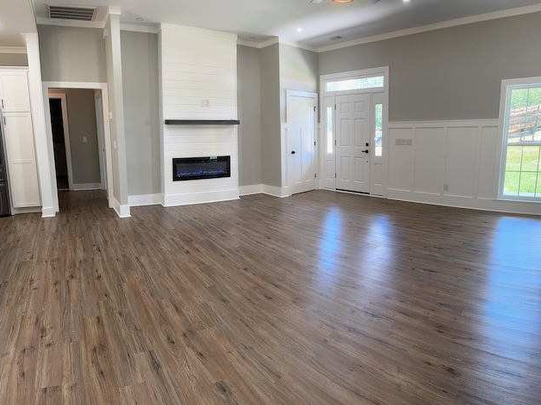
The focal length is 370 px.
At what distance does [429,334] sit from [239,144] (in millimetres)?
6153

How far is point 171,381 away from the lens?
2.10 metres

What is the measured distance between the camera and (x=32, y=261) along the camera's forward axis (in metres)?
4.10

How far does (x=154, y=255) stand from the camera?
428cm

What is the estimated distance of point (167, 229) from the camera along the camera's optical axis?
5414 millimetres

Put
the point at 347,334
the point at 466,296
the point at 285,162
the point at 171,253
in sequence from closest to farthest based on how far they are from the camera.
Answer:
the point at 347,334 → the point at 466,296 → the point at 171,253 → the point at 285,162

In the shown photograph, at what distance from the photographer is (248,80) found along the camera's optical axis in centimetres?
799

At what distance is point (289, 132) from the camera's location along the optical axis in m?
7.83

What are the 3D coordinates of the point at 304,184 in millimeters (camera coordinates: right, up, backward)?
(780, 414, -8420)

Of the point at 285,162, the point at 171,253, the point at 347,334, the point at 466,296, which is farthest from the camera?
the point at 285,162

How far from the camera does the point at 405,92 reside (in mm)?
7064

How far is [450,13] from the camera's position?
5.93 meters

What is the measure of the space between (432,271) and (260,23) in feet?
16.7

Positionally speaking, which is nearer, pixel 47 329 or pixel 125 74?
pixel 47 329

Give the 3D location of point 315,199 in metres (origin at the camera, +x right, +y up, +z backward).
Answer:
(0.94, 0.07, -7.67)

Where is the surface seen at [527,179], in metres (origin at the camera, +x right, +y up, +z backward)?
(4.20, 0.38, -6.00)

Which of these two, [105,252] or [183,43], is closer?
[105,252]

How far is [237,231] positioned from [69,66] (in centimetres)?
429

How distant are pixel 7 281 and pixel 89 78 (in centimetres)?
429

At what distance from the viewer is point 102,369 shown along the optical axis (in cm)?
222

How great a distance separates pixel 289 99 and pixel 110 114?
137 inches

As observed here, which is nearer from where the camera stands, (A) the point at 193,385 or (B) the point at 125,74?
(A) the point at 193,385

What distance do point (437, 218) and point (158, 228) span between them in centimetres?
433
